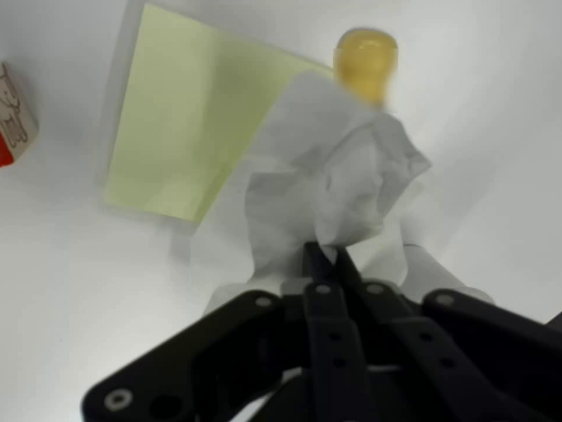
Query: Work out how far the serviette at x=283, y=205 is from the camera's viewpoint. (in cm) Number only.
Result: 16
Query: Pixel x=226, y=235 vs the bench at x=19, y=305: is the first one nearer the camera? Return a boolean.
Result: True
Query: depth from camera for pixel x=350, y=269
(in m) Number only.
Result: 0.15
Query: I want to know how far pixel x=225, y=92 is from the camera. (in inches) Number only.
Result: 6
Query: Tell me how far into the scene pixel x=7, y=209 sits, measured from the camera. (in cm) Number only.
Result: 17
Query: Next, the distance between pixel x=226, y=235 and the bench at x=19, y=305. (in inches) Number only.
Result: 5
